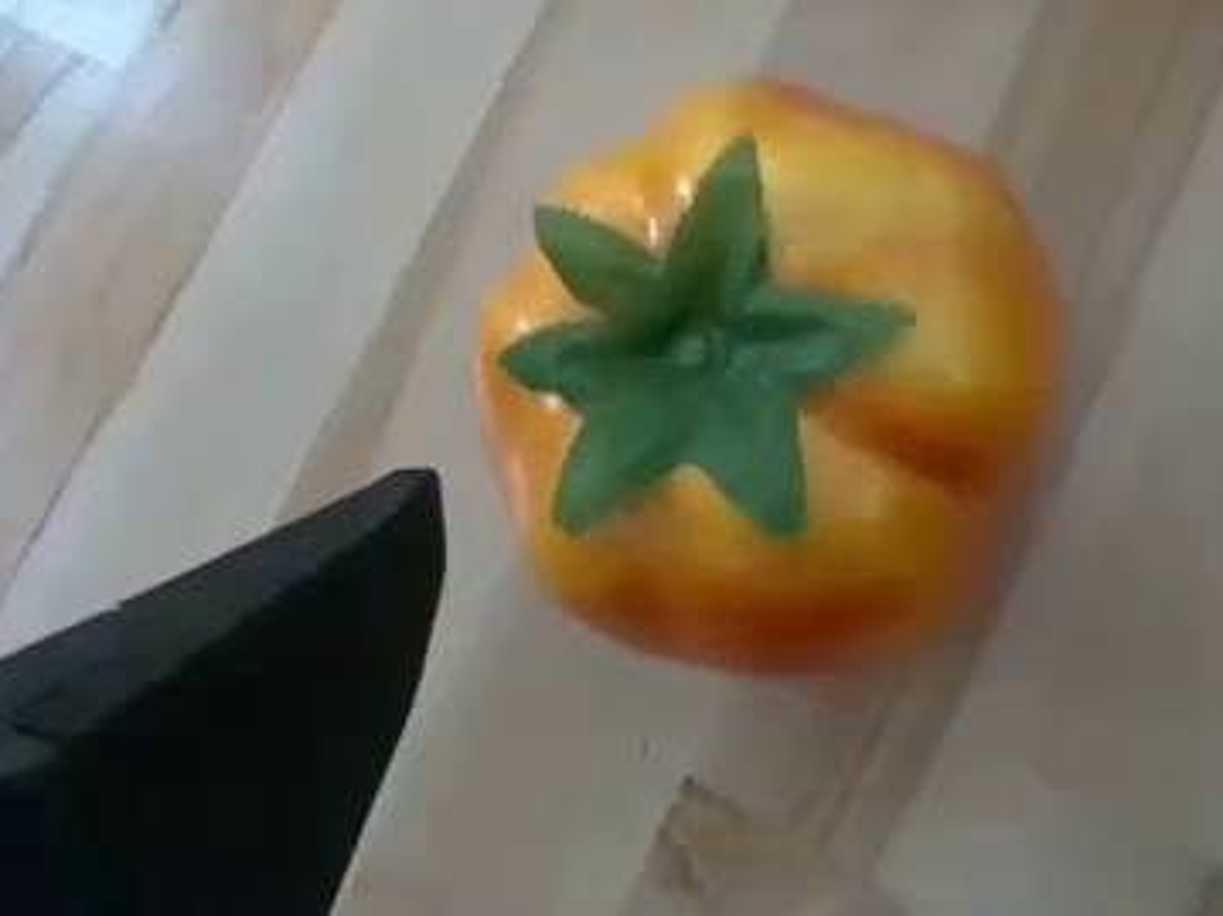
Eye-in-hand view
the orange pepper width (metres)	0.071
